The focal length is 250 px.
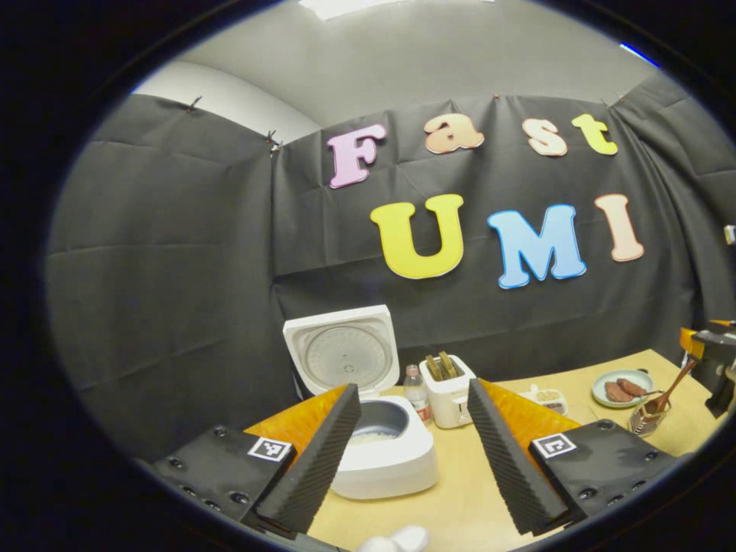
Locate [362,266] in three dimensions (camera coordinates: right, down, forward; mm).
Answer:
(-25, -45, 1008)

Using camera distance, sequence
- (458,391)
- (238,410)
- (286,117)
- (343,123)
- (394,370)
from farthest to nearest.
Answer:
(286,117), (343,123), (238,410), (394,370), (458,391)

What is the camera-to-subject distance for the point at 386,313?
1.851ft

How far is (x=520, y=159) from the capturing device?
0.745 m

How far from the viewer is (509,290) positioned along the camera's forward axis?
2.601ft

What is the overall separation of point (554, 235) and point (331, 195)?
97.6cm

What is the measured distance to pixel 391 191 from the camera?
976 millimetres

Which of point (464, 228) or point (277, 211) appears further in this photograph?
point (277, 211)

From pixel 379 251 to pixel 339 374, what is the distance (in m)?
0.574

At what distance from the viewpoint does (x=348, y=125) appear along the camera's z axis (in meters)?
1.097

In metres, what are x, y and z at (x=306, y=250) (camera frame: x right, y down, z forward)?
(-0.289, -0.133, 1.104)

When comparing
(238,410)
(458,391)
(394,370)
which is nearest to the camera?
(458,391)

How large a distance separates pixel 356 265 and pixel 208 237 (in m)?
0.662

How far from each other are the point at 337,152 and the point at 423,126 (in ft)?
1.466

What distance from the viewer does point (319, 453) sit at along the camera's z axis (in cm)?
7.5

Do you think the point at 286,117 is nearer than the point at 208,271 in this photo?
No

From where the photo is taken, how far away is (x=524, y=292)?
0.769m

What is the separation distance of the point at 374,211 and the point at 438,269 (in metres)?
0.383

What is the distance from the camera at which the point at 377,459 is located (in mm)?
312

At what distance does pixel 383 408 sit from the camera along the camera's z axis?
0.578 metres

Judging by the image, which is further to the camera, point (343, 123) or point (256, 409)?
point (343, 123)

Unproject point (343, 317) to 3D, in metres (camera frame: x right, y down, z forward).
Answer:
(-0.059, 0.107, 0.549)

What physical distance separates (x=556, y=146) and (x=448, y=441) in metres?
1.311
